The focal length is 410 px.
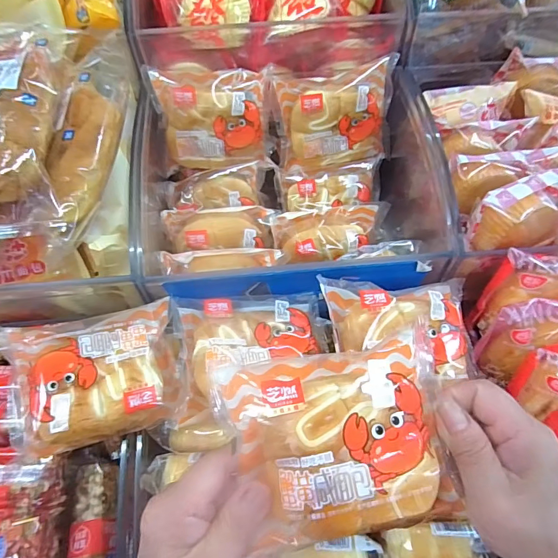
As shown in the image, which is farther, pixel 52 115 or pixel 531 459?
pixel 52 115

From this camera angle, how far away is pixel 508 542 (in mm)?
217

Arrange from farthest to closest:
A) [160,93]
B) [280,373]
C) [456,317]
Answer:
[160,93] → [456,317] → [280,373]

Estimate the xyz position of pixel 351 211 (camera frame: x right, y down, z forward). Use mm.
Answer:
(83, -78, 468)

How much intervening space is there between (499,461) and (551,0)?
0.49 metres

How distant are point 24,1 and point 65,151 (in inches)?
5.68

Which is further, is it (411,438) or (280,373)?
(280,373)

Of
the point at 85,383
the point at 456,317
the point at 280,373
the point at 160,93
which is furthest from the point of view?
the point at 160,93

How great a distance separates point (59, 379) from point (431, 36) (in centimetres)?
50.5

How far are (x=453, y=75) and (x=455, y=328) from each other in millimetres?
350

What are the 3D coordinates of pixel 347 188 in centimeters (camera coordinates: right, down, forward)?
(8.4, -11.1, 49.9)

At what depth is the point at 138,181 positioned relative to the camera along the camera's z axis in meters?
0.38

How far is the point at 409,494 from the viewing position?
0.23 metres

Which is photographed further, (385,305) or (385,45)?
(385,45)

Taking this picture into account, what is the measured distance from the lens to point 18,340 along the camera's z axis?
34.0 cm

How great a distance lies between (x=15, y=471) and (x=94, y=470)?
61mm

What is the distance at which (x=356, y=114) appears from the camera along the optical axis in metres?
0.46

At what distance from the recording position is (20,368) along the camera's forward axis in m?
0.33

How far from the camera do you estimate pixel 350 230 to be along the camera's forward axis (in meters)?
0.46

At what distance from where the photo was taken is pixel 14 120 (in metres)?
0.31

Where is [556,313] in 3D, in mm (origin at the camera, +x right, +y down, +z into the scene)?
(243, 30, 358)

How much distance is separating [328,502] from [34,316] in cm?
33.6

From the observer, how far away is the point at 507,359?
0.38m
